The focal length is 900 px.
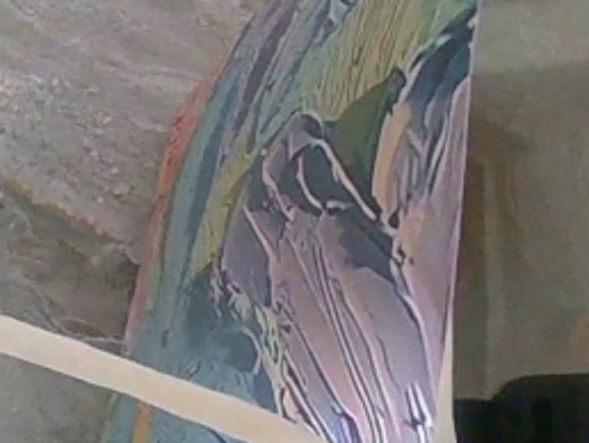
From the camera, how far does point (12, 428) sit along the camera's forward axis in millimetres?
316

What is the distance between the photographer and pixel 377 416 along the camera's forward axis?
0.10m

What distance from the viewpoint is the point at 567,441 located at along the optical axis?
0.10 metres

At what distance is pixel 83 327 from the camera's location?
0.34 meters

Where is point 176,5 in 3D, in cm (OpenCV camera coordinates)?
(-4.6, -8.6, 38.7)

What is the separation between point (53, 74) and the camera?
35.7cm

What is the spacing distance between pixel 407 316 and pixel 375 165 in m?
0.02

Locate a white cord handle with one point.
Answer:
[119, 371]

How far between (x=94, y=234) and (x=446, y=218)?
265 millimetres

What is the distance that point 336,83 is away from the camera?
13.4 centimetres

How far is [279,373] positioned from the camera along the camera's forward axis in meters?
0.13

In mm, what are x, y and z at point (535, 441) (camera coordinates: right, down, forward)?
(30, 27, 106)

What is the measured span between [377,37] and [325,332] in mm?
41

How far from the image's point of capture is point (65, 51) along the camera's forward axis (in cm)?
36.2

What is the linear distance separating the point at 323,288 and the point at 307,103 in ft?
0.11
